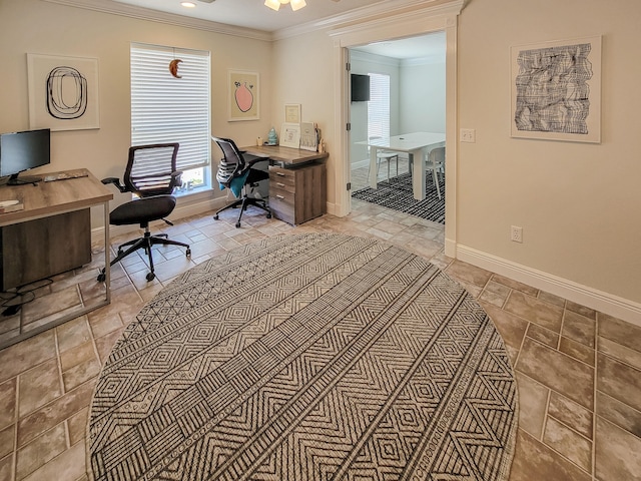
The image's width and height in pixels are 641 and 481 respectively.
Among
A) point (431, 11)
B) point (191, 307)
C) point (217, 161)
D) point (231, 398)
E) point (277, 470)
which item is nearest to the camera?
point (277, 470)

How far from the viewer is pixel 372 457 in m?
1.46

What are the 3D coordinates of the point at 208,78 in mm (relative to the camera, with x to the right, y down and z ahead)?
(-1438, -2083, 4488)

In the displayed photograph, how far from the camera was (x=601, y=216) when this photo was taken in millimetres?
2457

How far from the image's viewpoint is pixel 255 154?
4.54 meters

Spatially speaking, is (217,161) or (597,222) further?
(217,161)

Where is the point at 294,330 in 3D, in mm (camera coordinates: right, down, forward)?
(-169, 594, 2311)

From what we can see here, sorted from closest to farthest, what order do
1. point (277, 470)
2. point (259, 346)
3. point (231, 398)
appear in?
point (277, 470), point (231, 398), point (259, 346)

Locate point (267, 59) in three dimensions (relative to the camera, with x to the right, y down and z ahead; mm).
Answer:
(-762, -2620, 5051)

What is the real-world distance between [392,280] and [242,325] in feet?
4.32

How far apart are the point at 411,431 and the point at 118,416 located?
4.49ft

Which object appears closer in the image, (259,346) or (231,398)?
(231,398)

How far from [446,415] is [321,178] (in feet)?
11.2

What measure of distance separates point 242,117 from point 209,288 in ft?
9.73

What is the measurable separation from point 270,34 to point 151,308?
4182 mm

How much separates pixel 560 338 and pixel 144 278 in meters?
3.19

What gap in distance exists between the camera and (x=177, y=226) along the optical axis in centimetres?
434

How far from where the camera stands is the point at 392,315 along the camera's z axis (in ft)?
8.13

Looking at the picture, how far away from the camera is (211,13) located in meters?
3.92

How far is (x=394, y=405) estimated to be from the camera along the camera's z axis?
1.72 metres

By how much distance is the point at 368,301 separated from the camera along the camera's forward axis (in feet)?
8.72

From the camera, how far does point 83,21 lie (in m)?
3.38

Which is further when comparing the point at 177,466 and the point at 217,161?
the point at 217,161
